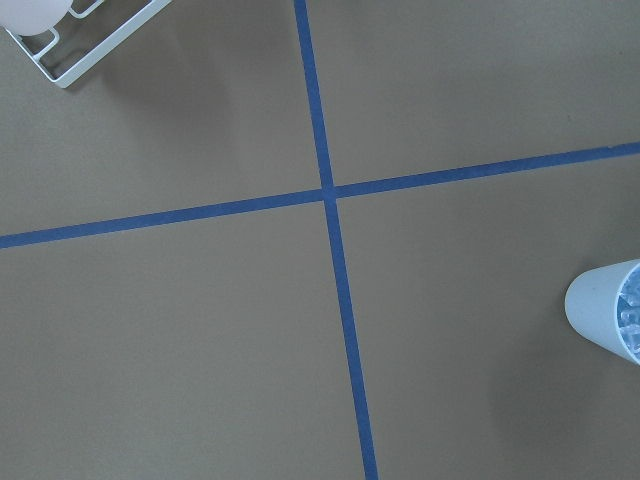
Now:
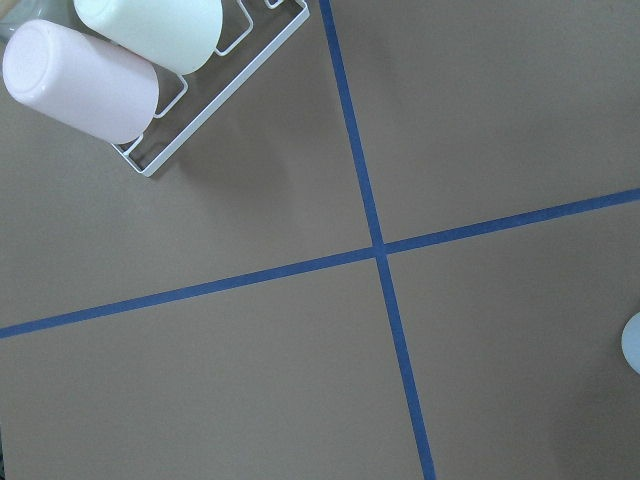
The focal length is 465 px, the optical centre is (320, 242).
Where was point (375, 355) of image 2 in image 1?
[316, 306]
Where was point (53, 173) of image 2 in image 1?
out of view
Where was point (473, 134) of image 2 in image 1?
[437, 76]
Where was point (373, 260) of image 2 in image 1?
[321, 203]
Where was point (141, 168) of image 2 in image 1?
[54, 77]
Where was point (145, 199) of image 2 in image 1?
[58, 115]
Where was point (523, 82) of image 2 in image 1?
[492, 25]
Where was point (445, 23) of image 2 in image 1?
out of view
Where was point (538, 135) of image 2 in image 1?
[502, 84]
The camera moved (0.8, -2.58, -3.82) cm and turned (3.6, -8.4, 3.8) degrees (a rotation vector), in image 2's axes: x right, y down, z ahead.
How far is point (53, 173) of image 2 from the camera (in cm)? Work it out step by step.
In image 1: out of view, so can't triangulate
Estimated depth ≈ 47.6 cm
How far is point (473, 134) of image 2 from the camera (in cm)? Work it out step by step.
In image 1: (437, 76)
Lens distortion: small
Corrected for the turn = (437, 76) rotated by (-3.6, 8.4, -3.8) degrees = (499, 92)
Disparity in y = 92 - 134 = -42 px
Pixels from centre = 92 - 242 = -150 px
Depth = (focal length · move down - pixels from centre · move ahead) / disparity = (465 · (-2.58) - (-150) · (-3.82)) / (-42) = (-1199.7 - 573) / (-42) = -1772.7 / (-42) = 42.2 cm
